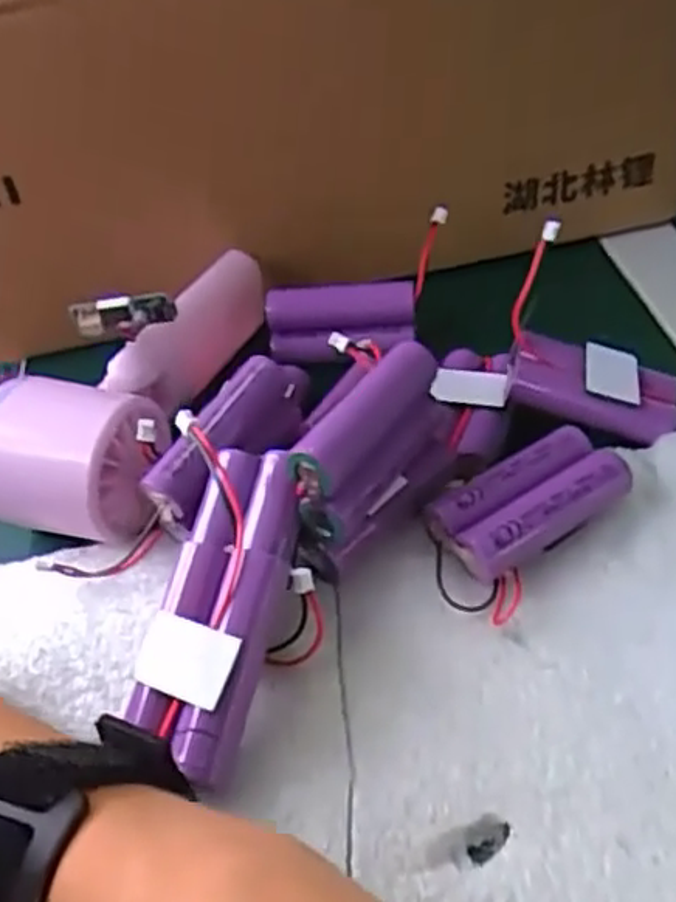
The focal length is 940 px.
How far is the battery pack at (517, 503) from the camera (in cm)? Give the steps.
Opposite edges: (446, 547), (616, 451)
Real size: about 6.7 cm
Size in the image = sqrt((616 - 446)^2 + (547 - 451)^2) = 195 px
Distance = focal length * real size / size in the image = 940 * 6.7 / 195 = 32.3 cm
